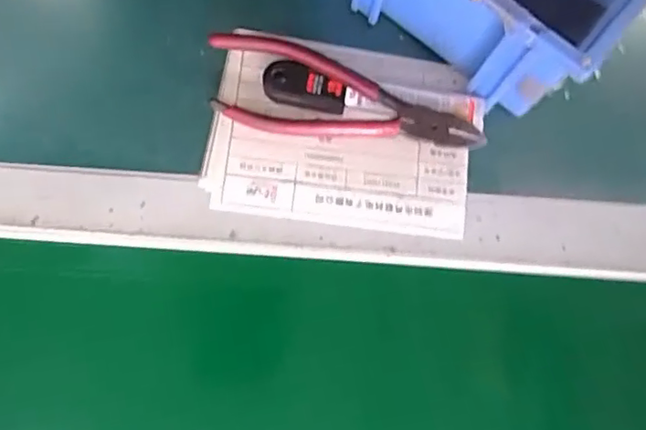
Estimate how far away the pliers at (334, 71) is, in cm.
34.0
